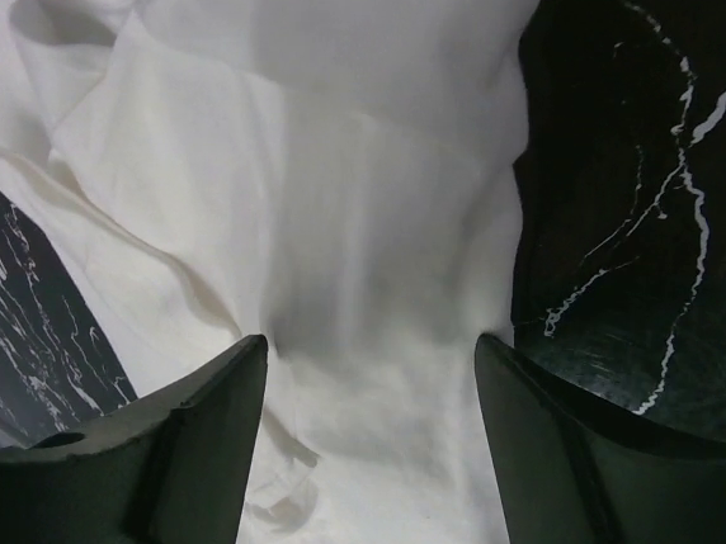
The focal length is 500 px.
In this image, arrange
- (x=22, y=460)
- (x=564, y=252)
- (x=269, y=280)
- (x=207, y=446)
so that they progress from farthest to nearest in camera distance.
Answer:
(x=269, y=280)
(x=564, y=252)
(x=207, y=446)
(x=22, y=460)

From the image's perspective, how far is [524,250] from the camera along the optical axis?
0.127 metres

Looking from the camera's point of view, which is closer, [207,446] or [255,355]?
[207,446]

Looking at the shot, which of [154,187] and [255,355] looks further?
[154,187]

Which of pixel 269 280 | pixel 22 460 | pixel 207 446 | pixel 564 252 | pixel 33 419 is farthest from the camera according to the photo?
pixel 33 419

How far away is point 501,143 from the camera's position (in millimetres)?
112

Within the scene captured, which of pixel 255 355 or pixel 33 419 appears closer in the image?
pixel 255 355

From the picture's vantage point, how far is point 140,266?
0.186 m

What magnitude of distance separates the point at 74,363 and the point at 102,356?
51mm

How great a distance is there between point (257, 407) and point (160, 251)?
0.256ft

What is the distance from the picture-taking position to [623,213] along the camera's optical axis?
109 mm

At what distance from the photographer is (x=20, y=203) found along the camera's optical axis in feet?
0.636

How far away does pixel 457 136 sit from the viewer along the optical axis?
0.369 feet

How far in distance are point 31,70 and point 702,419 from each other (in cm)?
22.1

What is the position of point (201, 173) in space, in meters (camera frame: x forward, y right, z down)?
(0.154, -0.050, -0.030)

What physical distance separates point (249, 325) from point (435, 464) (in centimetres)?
8.3

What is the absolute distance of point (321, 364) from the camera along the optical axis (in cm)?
17.0

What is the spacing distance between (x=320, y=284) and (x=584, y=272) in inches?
2.93

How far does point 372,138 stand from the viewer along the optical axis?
0.120 metres

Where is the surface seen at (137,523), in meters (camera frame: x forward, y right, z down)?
(0.068, -0.031, 0.035)

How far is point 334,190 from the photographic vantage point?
0.133 meters

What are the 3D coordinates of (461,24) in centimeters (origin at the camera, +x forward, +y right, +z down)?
(9.9, 2.0, -4.9)

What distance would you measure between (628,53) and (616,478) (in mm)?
78
